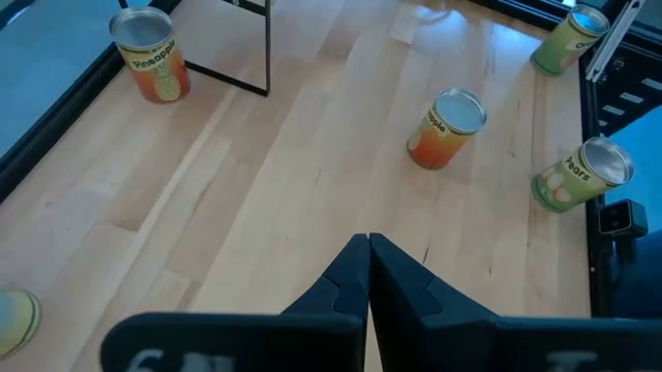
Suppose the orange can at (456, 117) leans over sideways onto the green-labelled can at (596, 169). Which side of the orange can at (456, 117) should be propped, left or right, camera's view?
right

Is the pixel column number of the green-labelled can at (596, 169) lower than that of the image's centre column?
no

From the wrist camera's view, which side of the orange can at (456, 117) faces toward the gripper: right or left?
left

